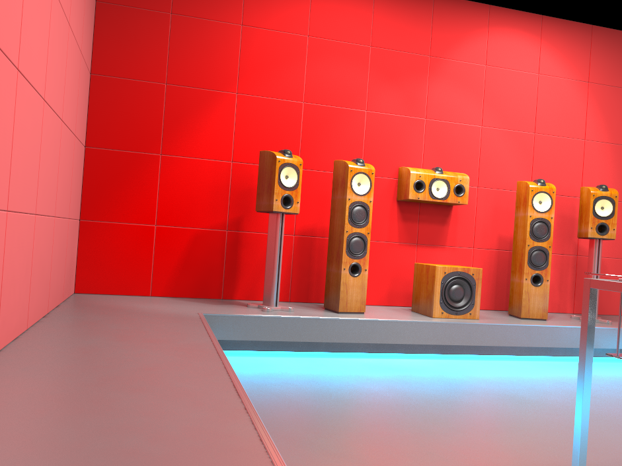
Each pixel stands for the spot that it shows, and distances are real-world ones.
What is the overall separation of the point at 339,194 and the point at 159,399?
253 cm

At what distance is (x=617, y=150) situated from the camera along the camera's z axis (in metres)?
5.11

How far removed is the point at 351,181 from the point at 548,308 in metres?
2.27

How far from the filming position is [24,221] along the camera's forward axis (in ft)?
7.66

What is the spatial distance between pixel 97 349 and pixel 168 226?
1.97 meters

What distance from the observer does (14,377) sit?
1.76 m

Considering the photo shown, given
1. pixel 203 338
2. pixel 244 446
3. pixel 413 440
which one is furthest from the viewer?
pixel 203 338

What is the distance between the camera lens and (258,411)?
7.96 feet

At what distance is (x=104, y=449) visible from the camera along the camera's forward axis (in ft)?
4.08

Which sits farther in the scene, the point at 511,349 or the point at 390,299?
the point at 390,299

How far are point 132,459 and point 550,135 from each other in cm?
462

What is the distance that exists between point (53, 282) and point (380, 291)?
2.39 metres

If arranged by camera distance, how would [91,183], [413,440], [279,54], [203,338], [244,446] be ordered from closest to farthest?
[244,446] → [413,440] → [203,338] → [91,183] → [279,54]

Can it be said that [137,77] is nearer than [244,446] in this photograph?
No

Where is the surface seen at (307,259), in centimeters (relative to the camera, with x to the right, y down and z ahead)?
(-3, 20, 440)

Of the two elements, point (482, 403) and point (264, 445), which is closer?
point (264, 445)

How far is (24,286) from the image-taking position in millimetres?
2432

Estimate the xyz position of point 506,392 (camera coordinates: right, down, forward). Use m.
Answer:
(1.02, 0.84, 3.05)

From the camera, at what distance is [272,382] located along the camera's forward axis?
2.93 metres

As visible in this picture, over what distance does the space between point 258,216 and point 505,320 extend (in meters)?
1.93

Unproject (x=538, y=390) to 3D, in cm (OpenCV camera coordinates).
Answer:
(123, 85, 315)

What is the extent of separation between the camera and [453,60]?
4706 millimetres

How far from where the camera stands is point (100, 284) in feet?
13.2
